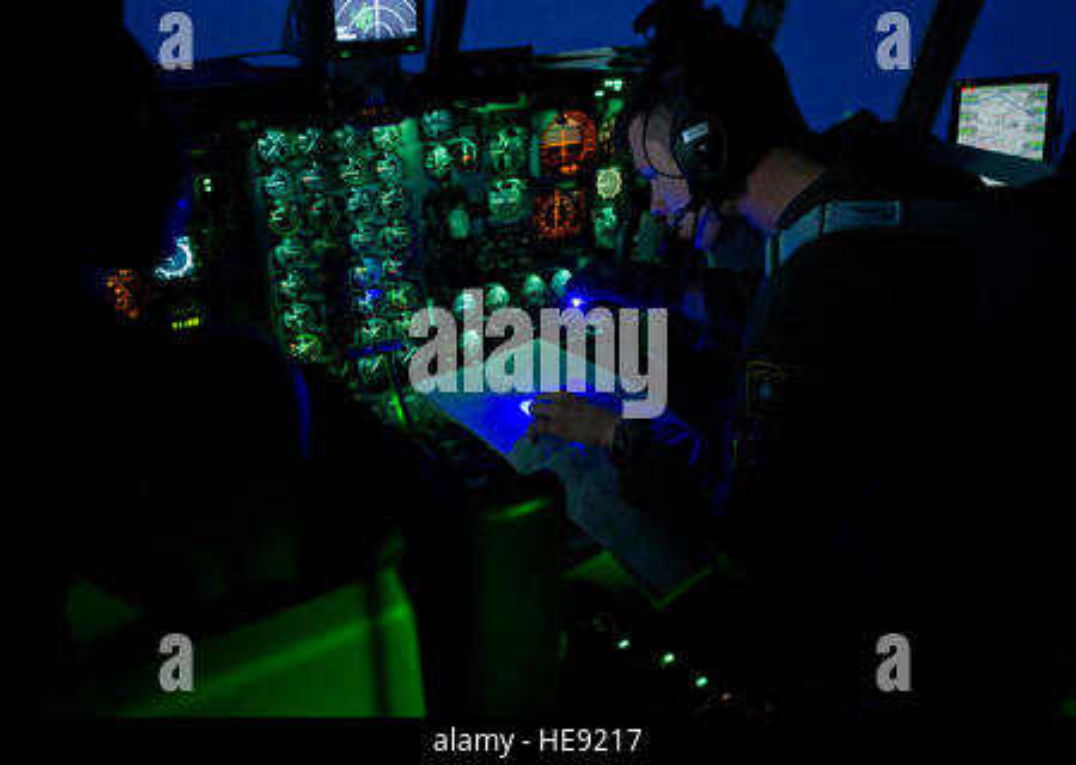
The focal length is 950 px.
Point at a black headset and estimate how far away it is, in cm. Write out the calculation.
Location: (697, 135)
Edges: (677, 68), (711, 187)
Apparent span = sqrt((711 - 677)^2 + (187 - 68)^2) = 124 px
Actual span: about 16.8 cm
Depth = focal length * actual span / apparent span = 950 * 16.8 / 124 = 128.7 cm
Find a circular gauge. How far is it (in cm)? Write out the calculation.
Location: (567, 144)
Edges: (548, 173), (584, 115)
Apparent span = sqrt((584 - 548)^2 + (173 - 115)^2) = 68 px
Actual span: about 14.7 cm
Depth = focal length * actual span / apparent span = 950 * 14.7 / 68 = 205.4 cm
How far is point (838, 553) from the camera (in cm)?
109.3
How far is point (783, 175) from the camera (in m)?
1.28
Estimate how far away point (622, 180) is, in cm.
217.5
